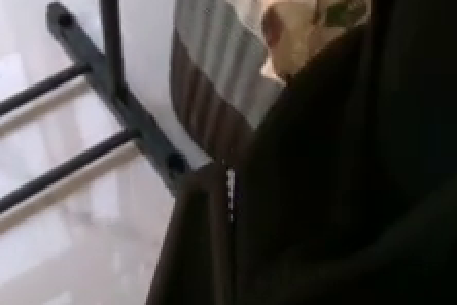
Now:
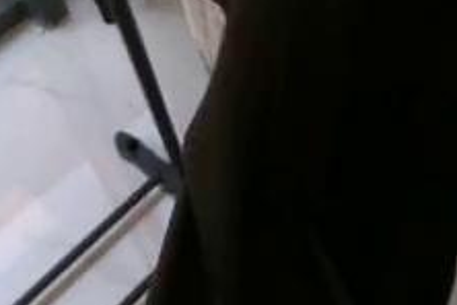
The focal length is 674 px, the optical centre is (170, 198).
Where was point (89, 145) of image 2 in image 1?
[17, 8]
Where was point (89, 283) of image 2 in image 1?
out of view
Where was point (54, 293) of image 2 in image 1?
out of view
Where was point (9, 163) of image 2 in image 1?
out of view
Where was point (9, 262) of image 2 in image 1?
out of view
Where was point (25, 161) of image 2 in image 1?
out of view
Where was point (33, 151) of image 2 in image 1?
out of view
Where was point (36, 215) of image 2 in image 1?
out of view
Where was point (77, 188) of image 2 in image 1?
out of view
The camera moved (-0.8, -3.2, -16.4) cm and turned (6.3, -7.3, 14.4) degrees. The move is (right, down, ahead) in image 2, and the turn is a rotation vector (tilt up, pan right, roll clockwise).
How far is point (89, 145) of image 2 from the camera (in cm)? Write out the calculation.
Same point in image 1: (17, 8)
Lens distortion: small
Corrected for the turn = (17, 8) rotated by (-6.3, 7.3, -14.4) degrees = (76, 120)
Disparity in y = 120 - 145 = -25 px
Pixels from centre = 120 - 198 = -78 px
Depth = (focal length · move down - pixels from centre · move ahead) / disparity = (674 · (-3.2) - (-78) · (-16.4)) / (-25) = (-2156.8 - 1279.2) / (-25) = -3436 / (-25) = 137.4 cm
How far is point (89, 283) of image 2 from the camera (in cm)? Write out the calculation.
Same point in image 1: out of view, so can't triangulate
Estimated depth ≈ 119.1 cm
